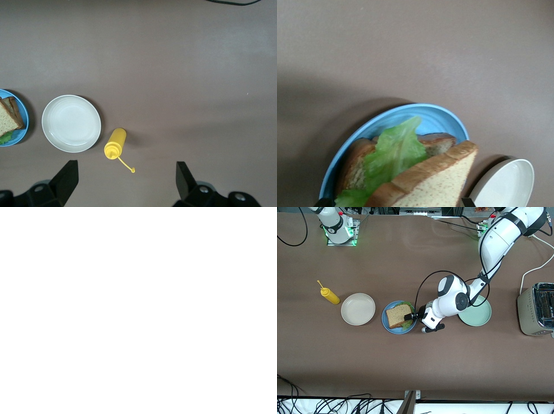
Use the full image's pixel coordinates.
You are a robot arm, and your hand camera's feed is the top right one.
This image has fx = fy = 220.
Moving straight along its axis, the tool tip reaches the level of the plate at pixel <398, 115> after 0.07 m.
